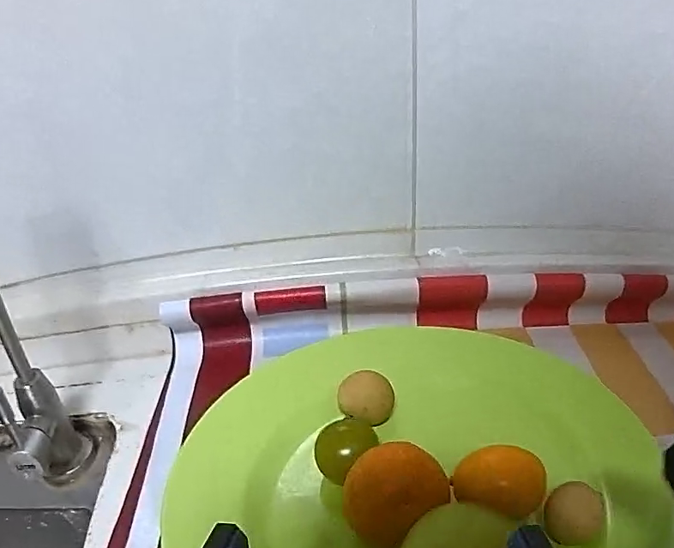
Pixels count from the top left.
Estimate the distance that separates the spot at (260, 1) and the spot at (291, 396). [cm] Looks like 21.1cm.
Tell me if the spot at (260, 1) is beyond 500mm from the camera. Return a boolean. false
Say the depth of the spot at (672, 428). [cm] The spot at (672, 428) sits about 23.6cm away.
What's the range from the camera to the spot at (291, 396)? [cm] Maybe 25.7cm.
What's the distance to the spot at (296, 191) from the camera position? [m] That's 0.309m.
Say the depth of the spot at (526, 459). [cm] The spot at (526, 459) sits about 18.6cm away.
